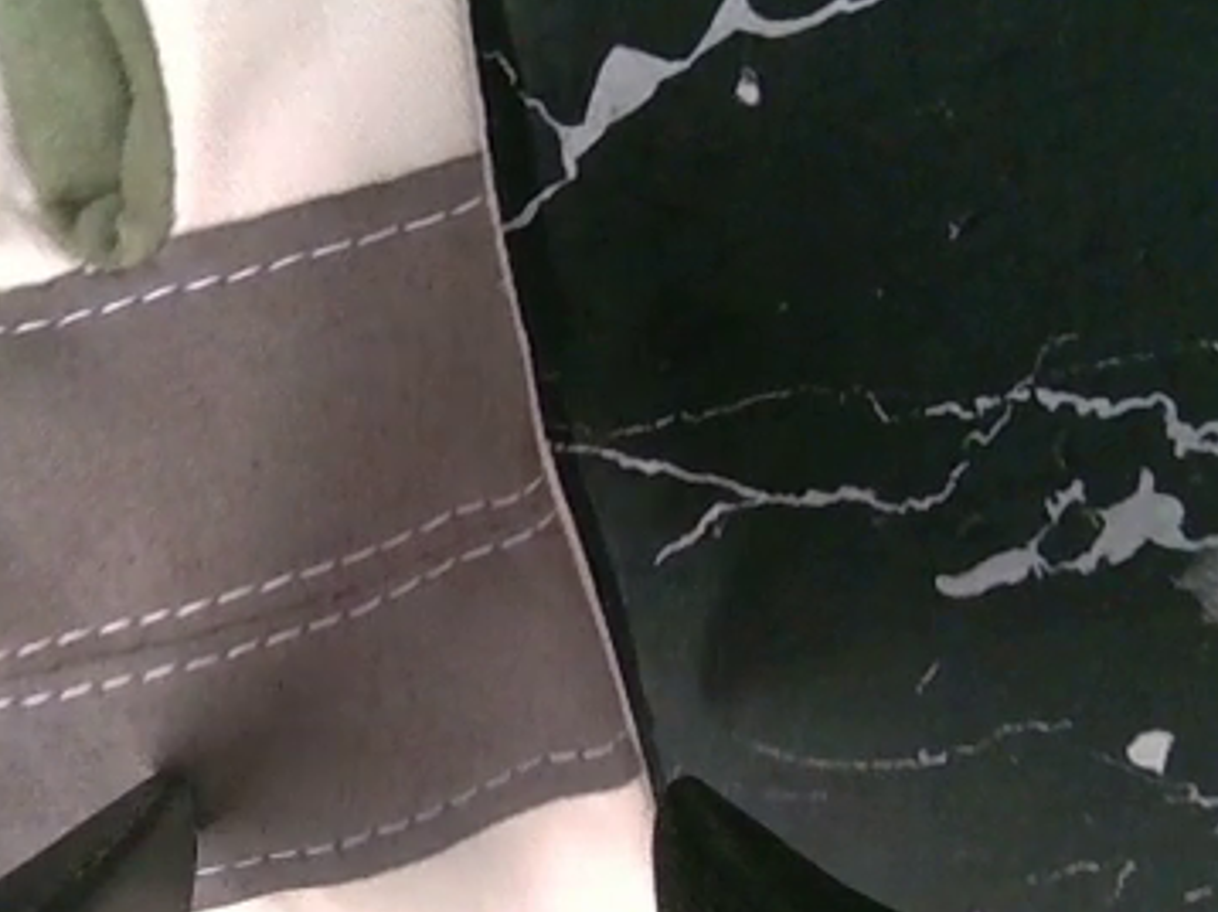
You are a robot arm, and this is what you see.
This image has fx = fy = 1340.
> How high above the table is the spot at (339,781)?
About 1.6 cm
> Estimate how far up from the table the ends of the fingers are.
About 1.8 cm
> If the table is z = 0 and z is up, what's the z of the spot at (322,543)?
About 1.5 cm
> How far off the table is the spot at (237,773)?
About 1.8 cm
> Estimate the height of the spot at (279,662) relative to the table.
About 1.8 cm
